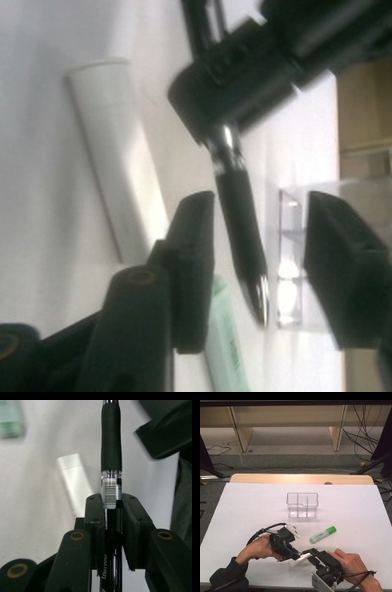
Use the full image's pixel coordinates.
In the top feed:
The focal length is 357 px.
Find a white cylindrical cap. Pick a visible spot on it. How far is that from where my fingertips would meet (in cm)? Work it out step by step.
Where the fingertips would meet: pixel (256, 216), depth ≈ 11.2 cm
White cylindrical cap: pixel (114, 147), depth ≈ 14.9 cm
Forward = object depth - fingertip depth = 14.9 - 11.2 = 3.7 cm
Right of the fingertips ≈ -5.6 cm
Down from the fingertips ≈ -2.7 cm
Distance = sqrt(forward^2 + right^2 + down^2) = sqrt(3.7^2 + (-5.6)^2 + (-2.7)^2) = 7.2 cm
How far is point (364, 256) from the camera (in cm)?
7.2
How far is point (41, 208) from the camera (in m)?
0.137
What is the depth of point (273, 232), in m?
0.319
